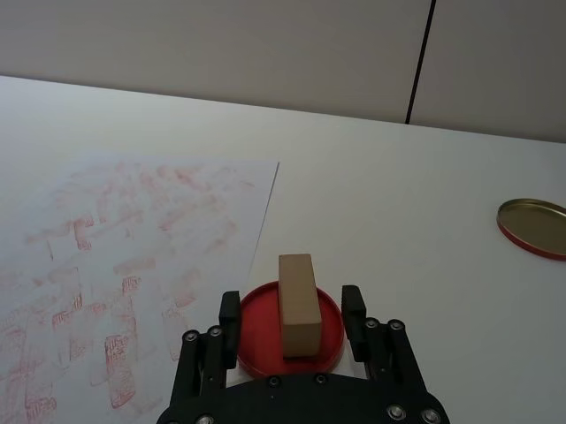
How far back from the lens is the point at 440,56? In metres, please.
Around 0.390 metres
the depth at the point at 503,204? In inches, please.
Around 10.9 inches
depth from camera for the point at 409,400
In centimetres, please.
Around 10.1 centimetres
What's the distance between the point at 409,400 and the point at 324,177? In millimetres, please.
Around 237 millimetres
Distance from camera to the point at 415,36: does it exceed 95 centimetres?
No
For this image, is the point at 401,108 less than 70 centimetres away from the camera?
Yes
